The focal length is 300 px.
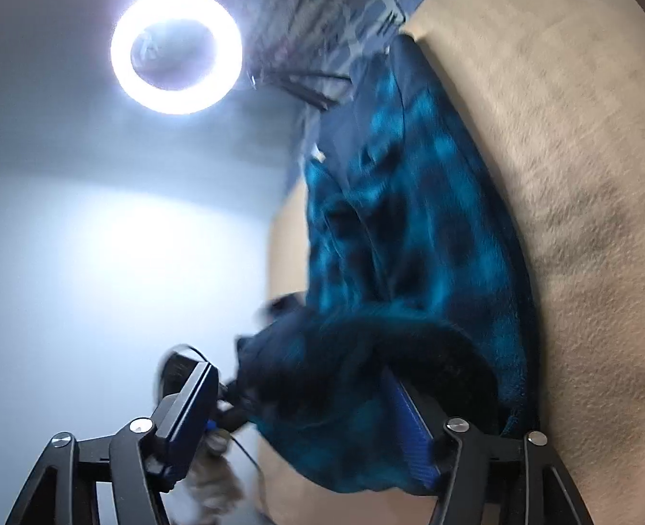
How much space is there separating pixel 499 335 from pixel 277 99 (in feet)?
3.448

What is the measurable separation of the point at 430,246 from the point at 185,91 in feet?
1.709

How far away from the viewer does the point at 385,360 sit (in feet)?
0.353

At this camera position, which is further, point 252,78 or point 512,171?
point 252,78

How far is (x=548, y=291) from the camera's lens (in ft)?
0.404

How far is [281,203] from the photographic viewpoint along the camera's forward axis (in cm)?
78.7

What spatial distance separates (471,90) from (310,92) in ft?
1.084

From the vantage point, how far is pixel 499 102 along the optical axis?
6.54 inches

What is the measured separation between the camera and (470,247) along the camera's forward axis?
0.164 metres

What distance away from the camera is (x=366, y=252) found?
10.13 inches

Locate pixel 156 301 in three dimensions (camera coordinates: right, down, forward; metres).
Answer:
(-0.371, 0.083, 0.581)

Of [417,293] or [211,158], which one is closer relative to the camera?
[417,293]

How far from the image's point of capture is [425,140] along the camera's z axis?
20.8 centimetres

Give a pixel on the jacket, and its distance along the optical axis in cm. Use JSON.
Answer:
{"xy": [409, 239], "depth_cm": 21.5}

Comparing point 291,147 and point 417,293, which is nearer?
point 417,293

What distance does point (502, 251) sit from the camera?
5.70 inches

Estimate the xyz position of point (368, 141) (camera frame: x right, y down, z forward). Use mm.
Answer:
(49, -124, 283)

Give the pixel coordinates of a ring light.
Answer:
(176,56)

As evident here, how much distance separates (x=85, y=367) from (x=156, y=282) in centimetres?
26.7
